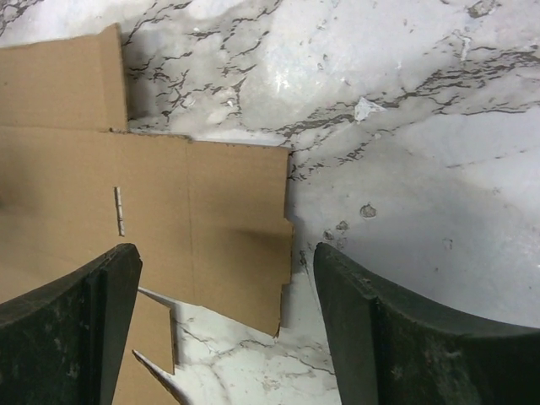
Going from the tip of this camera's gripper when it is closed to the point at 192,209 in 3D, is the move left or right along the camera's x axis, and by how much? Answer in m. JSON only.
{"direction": "left", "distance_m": 0.020}

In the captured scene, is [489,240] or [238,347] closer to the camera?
[489,240]

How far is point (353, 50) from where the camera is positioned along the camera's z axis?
130 millimetres

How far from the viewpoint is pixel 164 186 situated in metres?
0.18

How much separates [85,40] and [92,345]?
162 mm

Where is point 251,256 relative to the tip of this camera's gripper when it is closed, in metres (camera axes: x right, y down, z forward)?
(0.010, 0.005, 0.021)

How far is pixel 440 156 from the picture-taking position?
12.6cm

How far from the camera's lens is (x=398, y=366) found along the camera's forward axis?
7.2 cm

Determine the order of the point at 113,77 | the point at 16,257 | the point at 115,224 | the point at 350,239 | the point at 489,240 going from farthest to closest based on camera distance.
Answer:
1. the point at 16,257
2. the point at 115,224
3. the point at 113,77
4. the point at 350,239
5. the point at 489,240

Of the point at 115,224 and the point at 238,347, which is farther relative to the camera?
the point at 115,224

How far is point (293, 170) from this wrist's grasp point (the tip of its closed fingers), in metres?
0.04

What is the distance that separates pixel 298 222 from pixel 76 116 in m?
0.14

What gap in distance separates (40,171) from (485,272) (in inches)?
9.88

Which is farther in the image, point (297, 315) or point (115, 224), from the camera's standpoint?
point (115, 224)

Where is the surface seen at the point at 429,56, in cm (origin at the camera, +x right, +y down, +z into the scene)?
(5.0, -4.7, 12.1)

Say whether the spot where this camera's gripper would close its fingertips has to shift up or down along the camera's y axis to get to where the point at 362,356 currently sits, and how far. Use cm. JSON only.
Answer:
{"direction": "down", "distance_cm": 1.9}

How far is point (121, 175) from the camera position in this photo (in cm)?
19.7

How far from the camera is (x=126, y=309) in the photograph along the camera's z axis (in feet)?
0.42

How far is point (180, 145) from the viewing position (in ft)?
0.57

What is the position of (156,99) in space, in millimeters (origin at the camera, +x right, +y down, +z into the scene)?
(-55, -50, 174)

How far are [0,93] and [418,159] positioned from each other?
0.26 metres

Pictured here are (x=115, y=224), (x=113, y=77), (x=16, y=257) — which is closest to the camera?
(x=113, y=77)

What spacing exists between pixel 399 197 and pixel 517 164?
3.5 centimetres

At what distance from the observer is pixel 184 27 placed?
0.517 feet

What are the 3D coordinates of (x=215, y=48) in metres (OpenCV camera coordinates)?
(-0.023, -0.065, 0.153)

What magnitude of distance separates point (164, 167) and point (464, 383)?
6.17 inches
